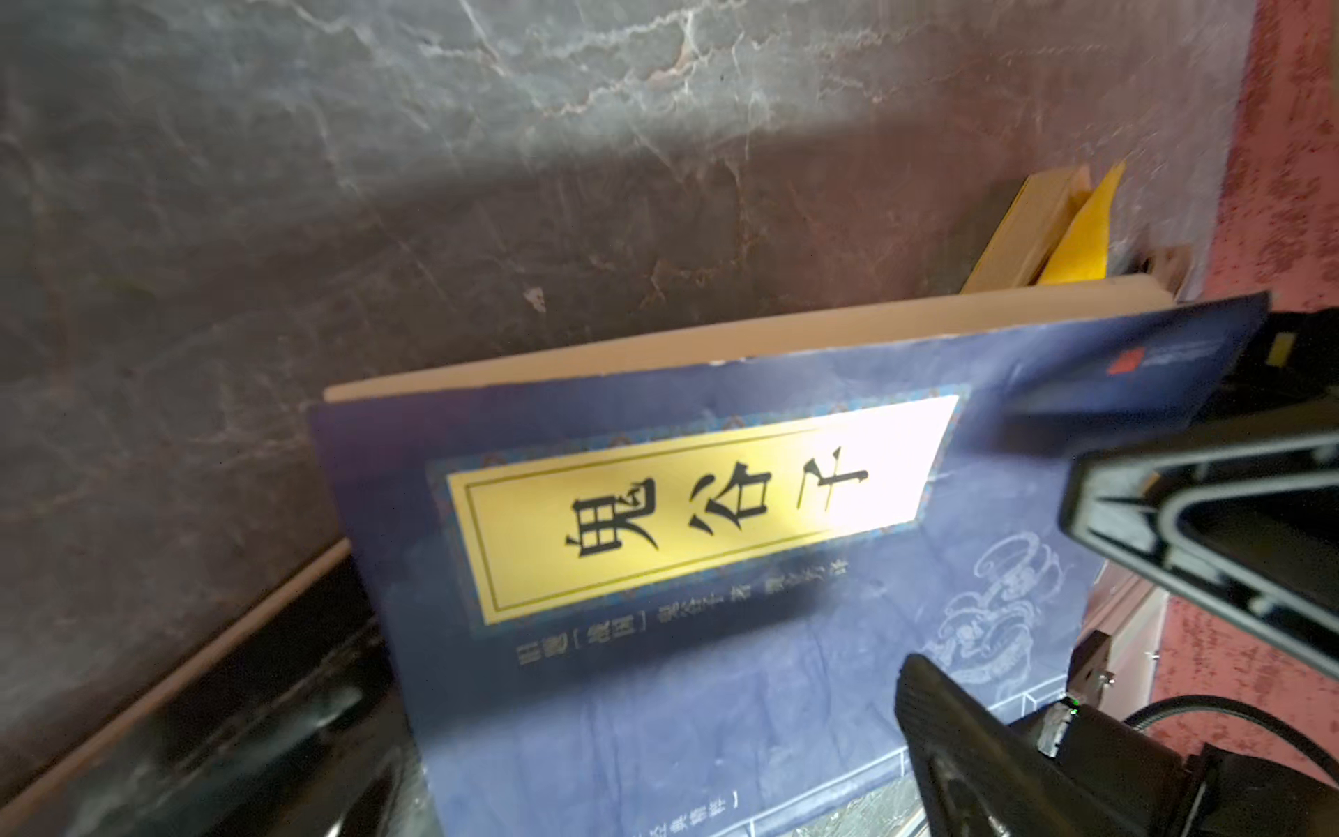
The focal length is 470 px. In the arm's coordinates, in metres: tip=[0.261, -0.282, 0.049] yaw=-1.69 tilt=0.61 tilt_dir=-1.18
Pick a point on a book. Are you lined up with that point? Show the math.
Book: at (671, 533)
Spot straight below the gripper: (647, 672)
Offset right in the picture ~ 0.002 m
Offset up in the picture ~ 0.031 m
Picture right, in the arm's axes = (cos(yaw), sin(yaw)) = (cos(-1.69), sin(-1.69)) = (-0.119, -0.993)
Picture up, in the arm's axes = (-sin(yaw), cos(yaw)) = (0.993, -0.119)
Move = offset right * picture right + offset up * picture up = 0.002 * (-0.119, -0.993) + 0.031 * (0.993, -0.119) = (0.031, -0.006) m
Target = tip + move = (0.261, -0.282) + (0.031, -0.006) = (0.292, -0.288) m
Length of the move = sqrt(0.031**2 + (-0.006)**2) = 0.032 m
Lined up (within 0.02 m)? 0.032 >= 0.02, so no
